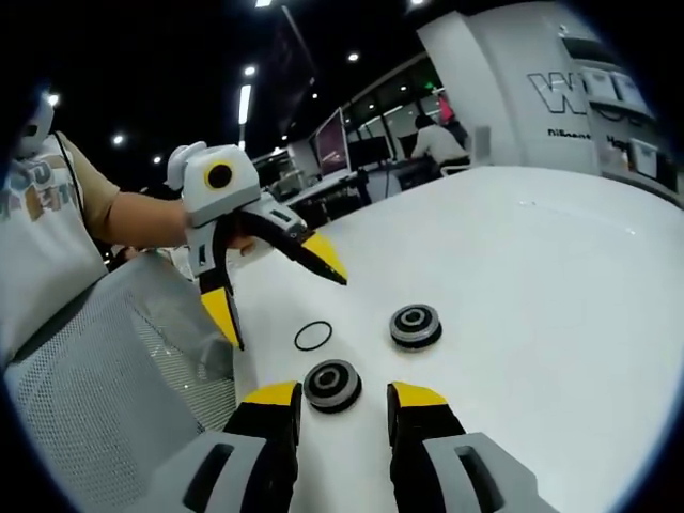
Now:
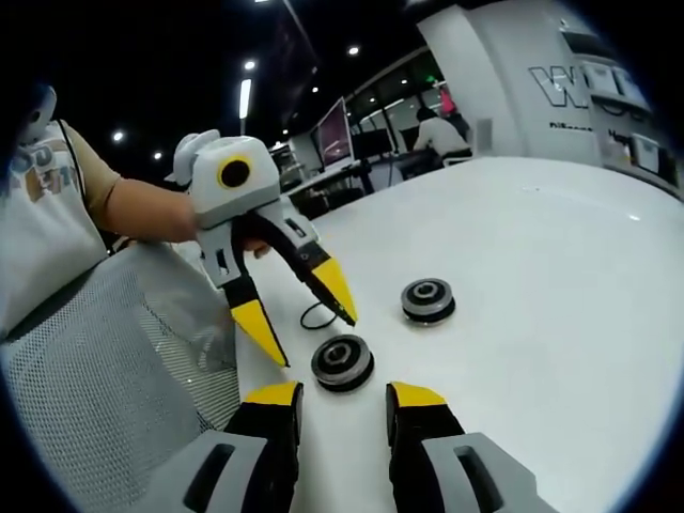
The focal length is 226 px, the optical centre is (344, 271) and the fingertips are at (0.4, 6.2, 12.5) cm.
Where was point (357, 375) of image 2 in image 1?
[346, 398]
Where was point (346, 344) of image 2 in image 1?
[335, 369]
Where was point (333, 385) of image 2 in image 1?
[325, 407]
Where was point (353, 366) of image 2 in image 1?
[342, 389]
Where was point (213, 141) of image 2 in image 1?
[201, 151]
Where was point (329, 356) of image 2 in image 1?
[320, 381]
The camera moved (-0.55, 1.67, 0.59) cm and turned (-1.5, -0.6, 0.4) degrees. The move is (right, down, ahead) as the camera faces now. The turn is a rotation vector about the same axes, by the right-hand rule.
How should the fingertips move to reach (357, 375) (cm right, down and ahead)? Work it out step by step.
Match in image 1: (346, 398)
Lens distortion: too large to triangulate
Depth: about 13.0 cm
Right of the camera: about 0.8 cm
Down from the camera: about 6.5 cm
From the fingertips = (right, down, depth) - fingertips = (0.8, 6.5, 13.0) - (0.4, 6.2, 12.5) = (0.4, 0.3, 0.5) cm
Between the fingers? yes
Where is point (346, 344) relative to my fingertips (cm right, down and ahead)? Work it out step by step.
Match in image 1: (335, 369)
Lens distortion: too large to triangulate
Depth: about 15.0 cm
Right of the camera: about 0.1 cm
Down from the camera: about 5.0 cm
From the fingertips = (right, down, depth) - fingertips = (0.1, 5.0, 15.0) - (0.4, 6.2, 12.5) = (-0.3, -1.2, 2.5) cm
Between the fingers? no
